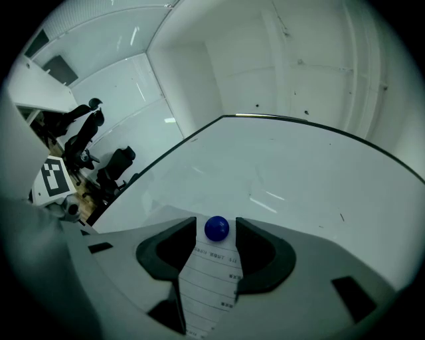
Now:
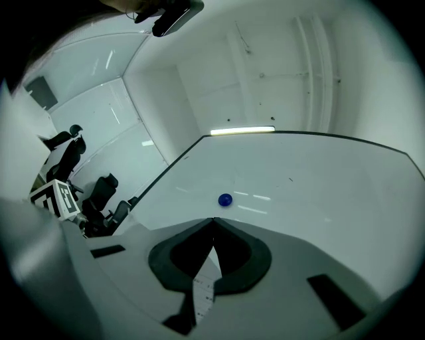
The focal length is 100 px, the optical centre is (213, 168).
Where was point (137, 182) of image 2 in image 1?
[155, 157]
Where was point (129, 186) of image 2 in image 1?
[146, 159]
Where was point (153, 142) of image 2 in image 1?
[175, 119]
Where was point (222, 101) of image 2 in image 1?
[253, 84]
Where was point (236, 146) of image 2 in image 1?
[263, 133]
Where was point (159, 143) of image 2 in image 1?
[180, 121]
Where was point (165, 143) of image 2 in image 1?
[186, 122]
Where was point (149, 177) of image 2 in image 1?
hidden
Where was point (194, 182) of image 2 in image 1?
[192, 176]
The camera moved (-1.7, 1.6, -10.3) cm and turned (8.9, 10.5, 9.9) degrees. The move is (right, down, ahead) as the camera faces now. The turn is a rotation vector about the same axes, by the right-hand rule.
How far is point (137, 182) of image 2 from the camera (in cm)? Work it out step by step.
Same point in image 1: (155, 157)
Lens distortion: too large to triangulate
Estimated depth ~ 209.1 cm
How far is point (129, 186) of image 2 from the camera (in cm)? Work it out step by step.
Same point in image 1: (146, 159)
Lens distortion: too large to triangulate
Estimated depth ~ 191.6 cm
